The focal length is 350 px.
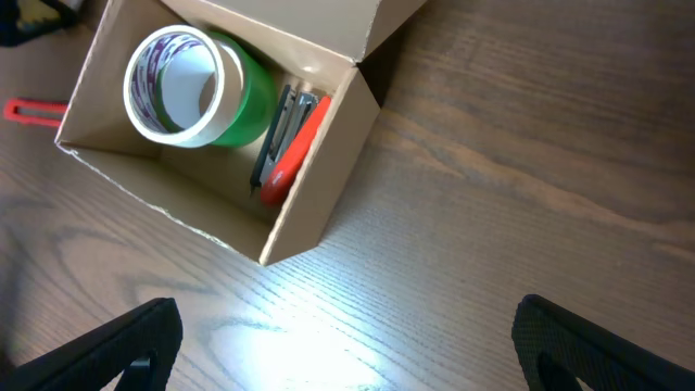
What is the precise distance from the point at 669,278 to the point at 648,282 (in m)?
0.013

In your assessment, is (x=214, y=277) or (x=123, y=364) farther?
(x=214, y=277)

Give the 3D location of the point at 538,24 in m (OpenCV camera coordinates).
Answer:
(0.151, -0.132, 0.272)

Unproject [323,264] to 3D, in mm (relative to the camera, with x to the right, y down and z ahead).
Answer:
(-18, 62, 309)

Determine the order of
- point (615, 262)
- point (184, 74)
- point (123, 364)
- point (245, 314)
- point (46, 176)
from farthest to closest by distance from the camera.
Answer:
point (46, 176) → point (245, 314) → point (184, 74) → point (615, 262) → point (123, 364)

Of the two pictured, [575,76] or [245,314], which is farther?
[245,314]

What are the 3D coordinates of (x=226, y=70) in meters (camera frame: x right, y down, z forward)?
(-0.086, -0.090, 0.255)

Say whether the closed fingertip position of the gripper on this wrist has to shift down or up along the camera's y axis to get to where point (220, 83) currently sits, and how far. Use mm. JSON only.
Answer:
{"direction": "up", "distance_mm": 114}

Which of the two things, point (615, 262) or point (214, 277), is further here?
point (214, 277)

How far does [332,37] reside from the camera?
0.665 feet

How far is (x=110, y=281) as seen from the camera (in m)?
0.363

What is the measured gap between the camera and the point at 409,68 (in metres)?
0.295

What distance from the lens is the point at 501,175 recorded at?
27.6 centimetres

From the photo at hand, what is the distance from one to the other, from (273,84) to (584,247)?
0.931ft

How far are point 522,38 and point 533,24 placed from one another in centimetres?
1.3

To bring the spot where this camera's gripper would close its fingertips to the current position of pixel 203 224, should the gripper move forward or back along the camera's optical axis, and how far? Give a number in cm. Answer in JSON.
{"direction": "forward", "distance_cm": 14.5}

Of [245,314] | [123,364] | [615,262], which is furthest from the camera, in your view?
[245,314]

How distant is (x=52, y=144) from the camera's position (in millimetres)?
385

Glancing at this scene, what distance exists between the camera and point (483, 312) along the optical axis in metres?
0.276

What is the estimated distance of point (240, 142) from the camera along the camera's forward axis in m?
0.312

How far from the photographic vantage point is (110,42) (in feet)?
0.816

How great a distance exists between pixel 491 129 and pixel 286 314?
23.5 centimetres

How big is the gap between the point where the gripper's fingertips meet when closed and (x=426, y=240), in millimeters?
205

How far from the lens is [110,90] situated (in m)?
0.265

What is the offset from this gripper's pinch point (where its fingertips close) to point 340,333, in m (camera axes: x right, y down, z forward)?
(-0.003, 0.086, 0.209)

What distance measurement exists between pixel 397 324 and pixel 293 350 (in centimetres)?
9.7

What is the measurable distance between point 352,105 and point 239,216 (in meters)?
0.140
